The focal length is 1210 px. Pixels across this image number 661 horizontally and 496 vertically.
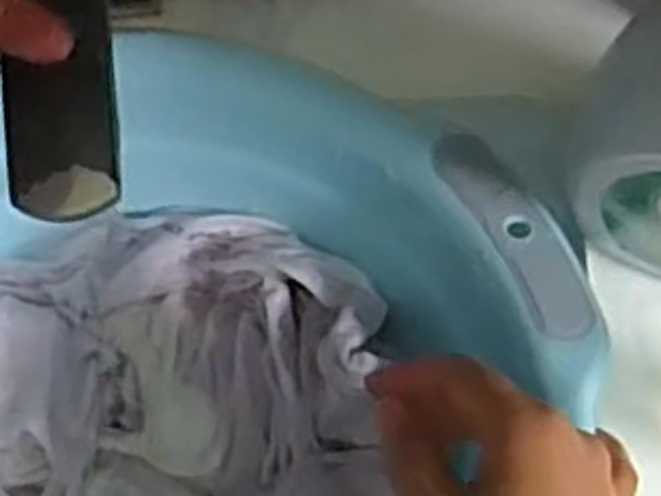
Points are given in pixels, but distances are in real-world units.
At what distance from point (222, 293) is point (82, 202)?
0.172 metres

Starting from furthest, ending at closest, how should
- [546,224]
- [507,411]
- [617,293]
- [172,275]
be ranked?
[172,275]
[617,293]
[546,224]
[507,411]

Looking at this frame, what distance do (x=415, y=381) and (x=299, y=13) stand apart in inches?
8.63

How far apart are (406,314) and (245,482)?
0.344 feet

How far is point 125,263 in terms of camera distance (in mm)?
589

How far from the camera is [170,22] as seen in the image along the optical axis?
0.557 metres

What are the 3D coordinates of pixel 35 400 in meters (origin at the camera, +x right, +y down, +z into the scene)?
(-0.130, 0.067, 0.528)

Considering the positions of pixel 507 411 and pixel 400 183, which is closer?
pixel 507 411

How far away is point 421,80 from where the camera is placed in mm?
546

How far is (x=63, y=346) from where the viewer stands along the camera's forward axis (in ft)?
1.812

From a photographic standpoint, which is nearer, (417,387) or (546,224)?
(417,387)

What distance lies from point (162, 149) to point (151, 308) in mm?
77

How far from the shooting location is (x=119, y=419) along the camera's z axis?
1.864 feet

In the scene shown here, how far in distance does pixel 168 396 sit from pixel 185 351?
2.4 centimetres

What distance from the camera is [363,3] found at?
55.6 cm

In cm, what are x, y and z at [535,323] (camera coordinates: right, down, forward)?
(7.7, 2.8, 45.2)

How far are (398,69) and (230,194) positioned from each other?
103 mm

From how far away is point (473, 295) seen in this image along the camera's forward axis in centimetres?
48.1

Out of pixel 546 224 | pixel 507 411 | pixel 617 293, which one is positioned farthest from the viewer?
pixel 617 293

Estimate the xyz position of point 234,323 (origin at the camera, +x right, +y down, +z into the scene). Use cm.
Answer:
(-4.5, 3.5, 56.7)

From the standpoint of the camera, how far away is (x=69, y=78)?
43.1 centimetres

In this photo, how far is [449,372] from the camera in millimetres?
395

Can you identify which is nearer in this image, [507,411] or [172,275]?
[507,411]
